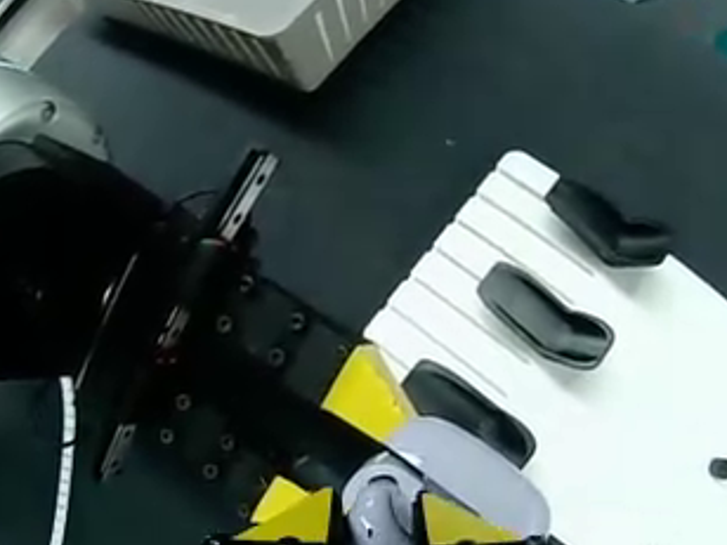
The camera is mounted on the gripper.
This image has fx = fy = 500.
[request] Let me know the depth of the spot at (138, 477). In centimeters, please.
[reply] 27.5cm.
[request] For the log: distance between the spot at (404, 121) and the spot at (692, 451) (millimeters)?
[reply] 258mm.
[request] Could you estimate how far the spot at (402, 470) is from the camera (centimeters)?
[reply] 10.6cm.
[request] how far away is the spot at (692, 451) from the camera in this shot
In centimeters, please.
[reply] 20.5cm.
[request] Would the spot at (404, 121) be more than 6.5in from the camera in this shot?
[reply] Yes.
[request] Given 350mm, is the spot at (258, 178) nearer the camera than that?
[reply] Yes.
